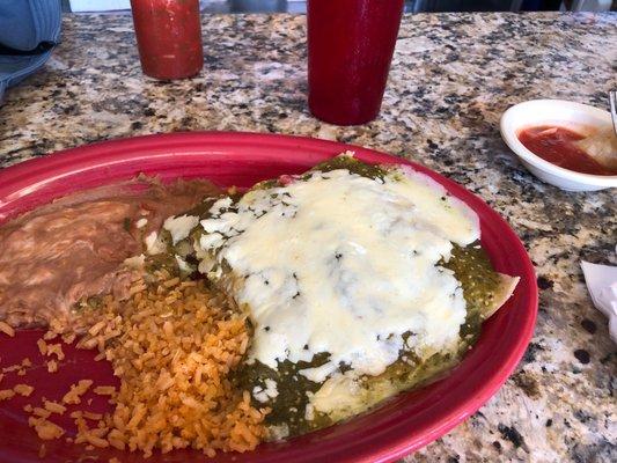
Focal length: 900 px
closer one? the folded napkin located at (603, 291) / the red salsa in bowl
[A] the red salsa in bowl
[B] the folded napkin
[B]
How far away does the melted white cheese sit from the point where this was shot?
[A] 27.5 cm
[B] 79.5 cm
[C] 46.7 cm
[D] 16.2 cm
[C]
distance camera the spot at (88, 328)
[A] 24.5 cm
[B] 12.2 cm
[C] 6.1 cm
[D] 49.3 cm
[D]
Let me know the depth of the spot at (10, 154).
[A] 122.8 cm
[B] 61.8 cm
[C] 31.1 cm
[B]
